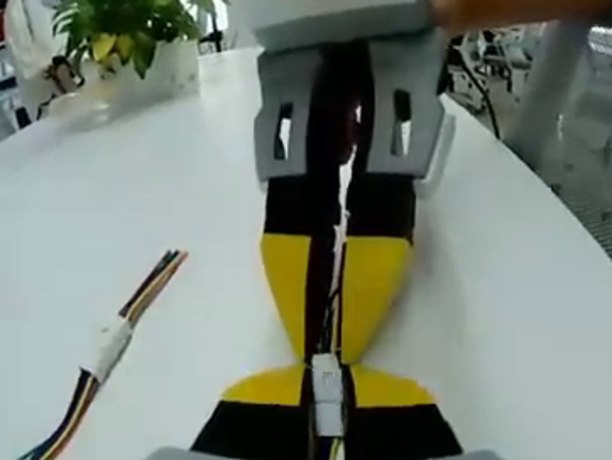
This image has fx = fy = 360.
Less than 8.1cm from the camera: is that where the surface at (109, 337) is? no
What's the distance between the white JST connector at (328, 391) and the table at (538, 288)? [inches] 4.3in
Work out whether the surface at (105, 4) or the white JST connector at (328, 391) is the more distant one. the surface at (105, 4)
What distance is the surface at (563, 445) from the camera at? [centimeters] 8.0cm
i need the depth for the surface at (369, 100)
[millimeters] 136mm
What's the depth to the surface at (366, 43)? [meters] 0.134m
